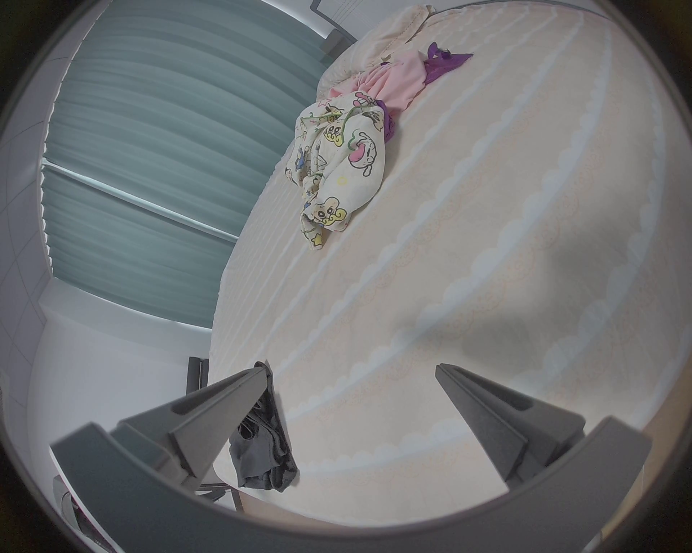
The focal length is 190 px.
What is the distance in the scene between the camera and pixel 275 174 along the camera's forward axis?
3.000 ft

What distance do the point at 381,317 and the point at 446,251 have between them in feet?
0.27

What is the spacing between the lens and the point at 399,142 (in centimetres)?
22.2

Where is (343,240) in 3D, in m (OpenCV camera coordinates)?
(-0.003, -0.049, 0.247)

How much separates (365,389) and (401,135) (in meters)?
0.32

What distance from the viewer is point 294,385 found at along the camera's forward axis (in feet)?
0.78

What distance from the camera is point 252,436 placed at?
0.739 ft

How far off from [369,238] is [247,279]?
1.821ft

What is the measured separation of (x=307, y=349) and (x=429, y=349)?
16.7 cm

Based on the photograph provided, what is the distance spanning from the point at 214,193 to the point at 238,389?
1739 millimetres

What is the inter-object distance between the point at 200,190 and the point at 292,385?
1685 millimetres

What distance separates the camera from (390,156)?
22.7cm

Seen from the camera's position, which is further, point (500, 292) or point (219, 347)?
point (219, 347)

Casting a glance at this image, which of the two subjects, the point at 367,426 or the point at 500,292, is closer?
the point at 500,292

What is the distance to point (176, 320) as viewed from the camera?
1.91 meters

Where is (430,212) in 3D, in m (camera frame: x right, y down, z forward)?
(0.079, -0.060, 0.160)

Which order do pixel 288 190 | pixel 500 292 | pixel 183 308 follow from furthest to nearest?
pixel 183 308 → pixel 288 190 → pixel 500 292

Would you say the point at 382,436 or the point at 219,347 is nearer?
the point at 382,436

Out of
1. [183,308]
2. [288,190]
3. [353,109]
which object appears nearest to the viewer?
[353,109]

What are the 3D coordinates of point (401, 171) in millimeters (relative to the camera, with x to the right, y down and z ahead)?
(68, -127, 203)

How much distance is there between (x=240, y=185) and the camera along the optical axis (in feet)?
4.29

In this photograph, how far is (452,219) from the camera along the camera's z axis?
142 millimetres

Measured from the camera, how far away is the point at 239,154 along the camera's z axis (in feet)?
3.76
